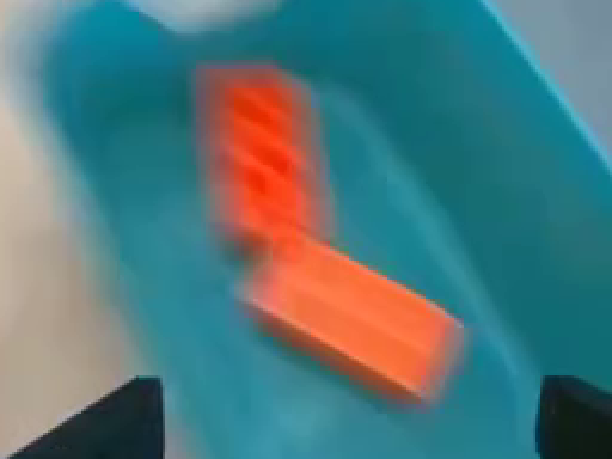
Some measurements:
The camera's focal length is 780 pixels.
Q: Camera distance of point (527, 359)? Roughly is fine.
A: ~28 cm.
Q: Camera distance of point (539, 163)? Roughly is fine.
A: ~26 cm.
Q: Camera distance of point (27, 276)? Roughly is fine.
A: ~27 cm.
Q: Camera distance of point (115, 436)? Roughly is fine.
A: ~8 cm.
